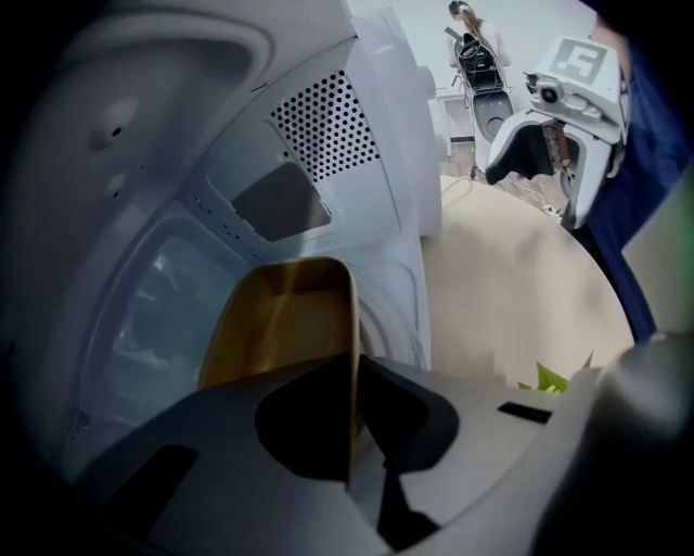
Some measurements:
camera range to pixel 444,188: 0.271 m
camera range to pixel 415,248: 0.164 m
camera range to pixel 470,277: 0.169 m
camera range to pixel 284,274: 0.150 m
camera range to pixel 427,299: 0.177 m
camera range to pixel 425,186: 0.155 m
